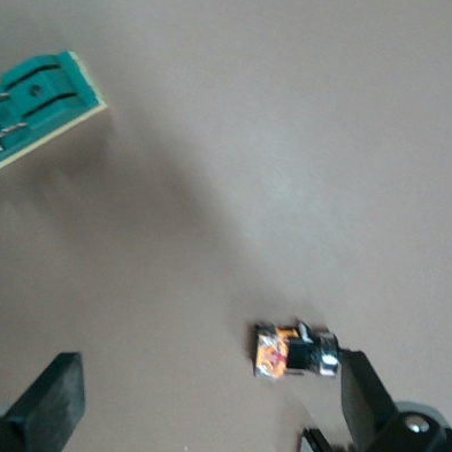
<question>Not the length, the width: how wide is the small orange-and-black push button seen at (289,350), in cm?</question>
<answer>About 3.6 centimeters</answer>
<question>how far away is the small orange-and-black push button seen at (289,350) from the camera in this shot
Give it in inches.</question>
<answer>About 13.7 inches</answer>
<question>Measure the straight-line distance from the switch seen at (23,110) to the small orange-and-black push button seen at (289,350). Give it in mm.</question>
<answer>About 260 millimeters</answer>
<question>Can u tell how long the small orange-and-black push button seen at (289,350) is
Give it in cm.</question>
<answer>About 6.7 centimeters</answer>
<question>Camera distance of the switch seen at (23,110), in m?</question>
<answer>About 0.297 meters</answer>
